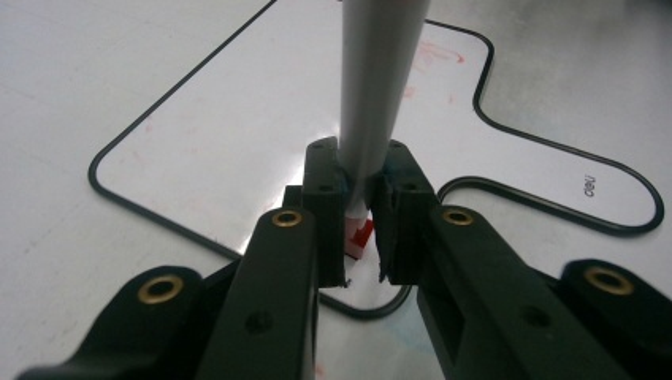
1. Estimate the camera's range to the grey marker at (381, 72). Round it. Tell me briefly.
Roughly 6 cm.
2. What's the range from the camera to pixel (154, 68)? Round it. Tell me briefly.
21 cm from the camera.
3. How far do you reckon the grey marker at (381, 72) is from pixel (35, 144)? Round it. Tell me briefly.
Somewhere around 20 cm.
4. Pixel (509, 53) vs pixel (580, 181), which is nearer the lens? Tell me briefly.
Pixel (580, 181) is nearer the lens.
5. In this picture, how far from the camera is pixel (549, 168)? Round it. Tell me briefly.
Somewhere near 17 cm.
6. please estimate depth for pixel (387, 266)
Round it. Tell me briefly.
Roughly 8 cm from the viewpoint.
